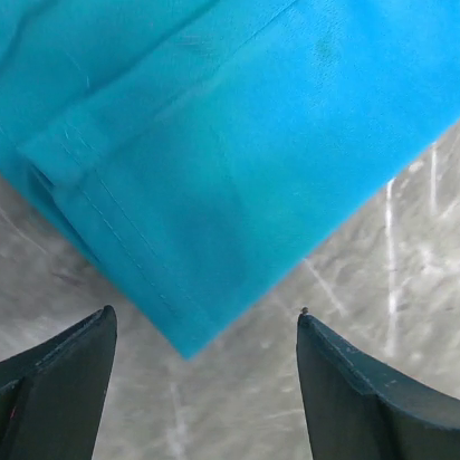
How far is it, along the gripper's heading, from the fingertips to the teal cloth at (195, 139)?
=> 62 millimetres
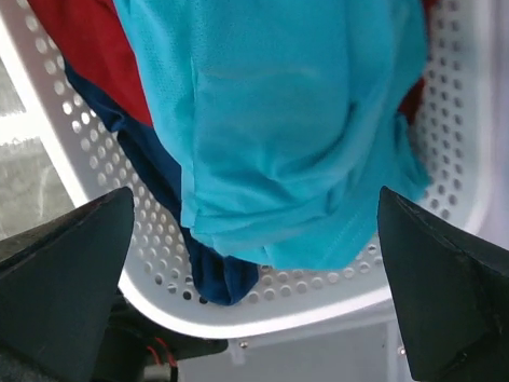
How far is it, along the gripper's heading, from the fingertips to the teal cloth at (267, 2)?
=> 41 millimetres
